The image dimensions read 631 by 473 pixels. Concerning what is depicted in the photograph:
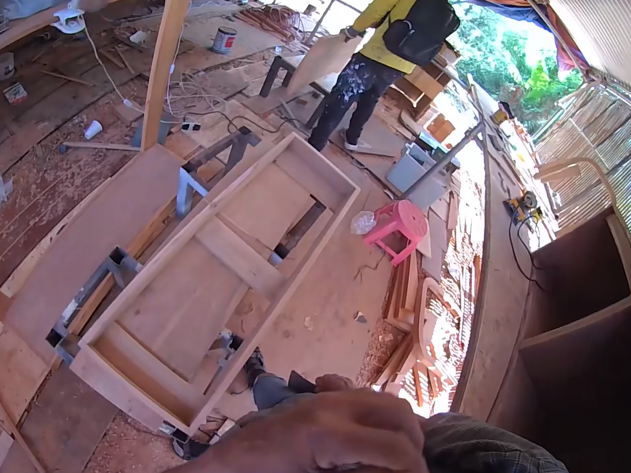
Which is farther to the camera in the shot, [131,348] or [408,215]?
[408,215]

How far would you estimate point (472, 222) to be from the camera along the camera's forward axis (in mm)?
2640

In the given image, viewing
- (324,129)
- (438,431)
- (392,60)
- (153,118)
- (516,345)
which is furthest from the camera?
(324,129)

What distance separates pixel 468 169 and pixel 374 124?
1.625m

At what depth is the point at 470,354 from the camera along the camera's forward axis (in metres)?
0.587

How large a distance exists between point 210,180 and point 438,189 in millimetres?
1555

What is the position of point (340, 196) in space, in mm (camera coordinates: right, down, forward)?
(105, -168, 1258)

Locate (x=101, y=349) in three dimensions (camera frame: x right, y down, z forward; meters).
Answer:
(-0.576, 0.304, 0.617)

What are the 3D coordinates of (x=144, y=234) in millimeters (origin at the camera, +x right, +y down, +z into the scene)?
(-725, -16, 1130)

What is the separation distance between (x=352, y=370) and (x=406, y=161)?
4.892 ft

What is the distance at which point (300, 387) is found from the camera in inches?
25.30

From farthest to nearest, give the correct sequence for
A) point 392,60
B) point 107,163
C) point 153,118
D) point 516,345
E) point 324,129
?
point 324,129, point 392,60, point 107,163, point 153,118, point 516,345

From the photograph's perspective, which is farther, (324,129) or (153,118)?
(324,129)

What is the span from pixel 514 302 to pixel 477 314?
0.217 m

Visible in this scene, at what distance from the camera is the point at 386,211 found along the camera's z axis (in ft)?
6.170

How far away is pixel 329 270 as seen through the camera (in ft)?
5.136

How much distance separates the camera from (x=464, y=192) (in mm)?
2907

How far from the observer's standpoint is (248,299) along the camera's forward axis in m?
1.286

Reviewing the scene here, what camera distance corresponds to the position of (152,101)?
3.343 ft

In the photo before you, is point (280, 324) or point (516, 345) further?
point (280, 324)

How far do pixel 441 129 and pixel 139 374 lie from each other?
3.800 metres

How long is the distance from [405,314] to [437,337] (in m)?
0.329

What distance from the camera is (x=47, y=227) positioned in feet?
3.206
